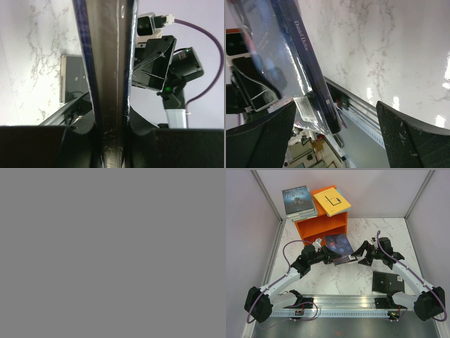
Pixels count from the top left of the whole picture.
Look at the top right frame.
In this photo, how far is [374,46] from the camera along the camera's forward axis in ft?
1.073

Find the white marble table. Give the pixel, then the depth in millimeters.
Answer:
(383, 45), 303 millimeters

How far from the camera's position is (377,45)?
1.049 feet

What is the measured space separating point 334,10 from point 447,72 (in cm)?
34.2

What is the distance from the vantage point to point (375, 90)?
1.253 feet

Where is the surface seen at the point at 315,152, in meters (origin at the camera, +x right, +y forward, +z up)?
(-0.880, 5.384, -2.706)

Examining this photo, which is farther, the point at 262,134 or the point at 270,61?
the point at 270,61

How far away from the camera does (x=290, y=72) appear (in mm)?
146

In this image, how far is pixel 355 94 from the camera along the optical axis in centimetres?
48.3

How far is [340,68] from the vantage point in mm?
510

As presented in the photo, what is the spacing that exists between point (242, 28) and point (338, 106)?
488 millimetres

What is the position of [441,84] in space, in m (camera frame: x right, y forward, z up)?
(0.174, 0.227, 0.000)

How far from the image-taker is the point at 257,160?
0.076 m

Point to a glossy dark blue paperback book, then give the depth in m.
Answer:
[275,49], 0.151 m

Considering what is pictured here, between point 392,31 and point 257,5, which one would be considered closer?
point 257,5

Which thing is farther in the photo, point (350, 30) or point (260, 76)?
point (350, 30)

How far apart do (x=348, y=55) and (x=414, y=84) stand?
0.732 ft

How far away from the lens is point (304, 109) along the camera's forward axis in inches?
6.09

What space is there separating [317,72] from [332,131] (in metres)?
0.059
